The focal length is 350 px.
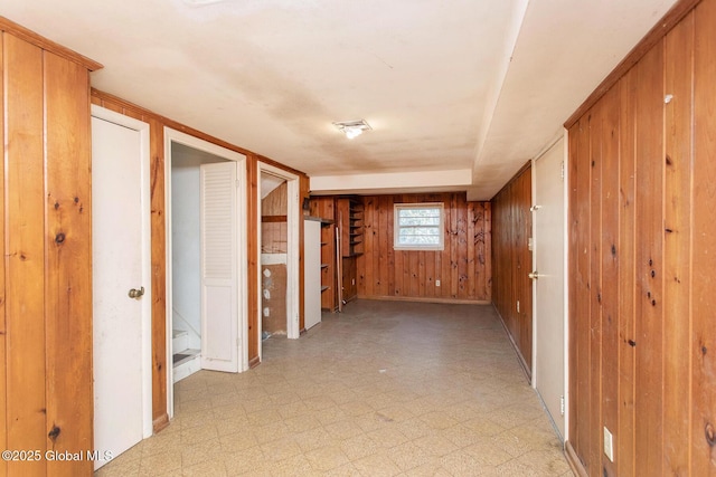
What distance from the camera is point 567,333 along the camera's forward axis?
6.66ft

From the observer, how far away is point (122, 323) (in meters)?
2.04

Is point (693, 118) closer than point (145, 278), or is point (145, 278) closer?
point (693, 118)

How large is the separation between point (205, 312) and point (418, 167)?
8.84 ft

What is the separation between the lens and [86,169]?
63.9 inches

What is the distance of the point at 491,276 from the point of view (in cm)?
627

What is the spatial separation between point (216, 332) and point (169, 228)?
126cm

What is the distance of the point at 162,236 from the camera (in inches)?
91.3

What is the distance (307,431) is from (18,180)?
6.42 feet

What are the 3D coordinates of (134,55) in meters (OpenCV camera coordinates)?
(-0.98, -0.80, 1.53)

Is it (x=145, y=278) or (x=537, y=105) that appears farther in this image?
(x=145, y=278)

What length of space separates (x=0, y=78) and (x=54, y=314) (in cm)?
93

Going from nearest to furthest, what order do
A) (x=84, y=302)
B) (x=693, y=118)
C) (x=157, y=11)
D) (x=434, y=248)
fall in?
(x=693, y=118) → (x=157, y=11) → (x=84, y=302) → (x=434, y=248)

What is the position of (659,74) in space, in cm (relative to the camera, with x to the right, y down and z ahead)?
(92, -50, 107)

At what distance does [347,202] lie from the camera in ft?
19.3

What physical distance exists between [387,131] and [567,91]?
4.30ft

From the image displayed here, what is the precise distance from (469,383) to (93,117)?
3.15 metres

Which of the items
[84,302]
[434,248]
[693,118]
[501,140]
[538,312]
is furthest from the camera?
[434,248]

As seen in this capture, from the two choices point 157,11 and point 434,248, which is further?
point 434,248

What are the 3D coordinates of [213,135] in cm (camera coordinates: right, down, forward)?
(-113, -81, 275)

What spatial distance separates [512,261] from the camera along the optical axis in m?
3.97

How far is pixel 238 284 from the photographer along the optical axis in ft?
10.4

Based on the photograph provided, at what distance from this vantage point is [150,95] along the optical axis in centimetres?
196
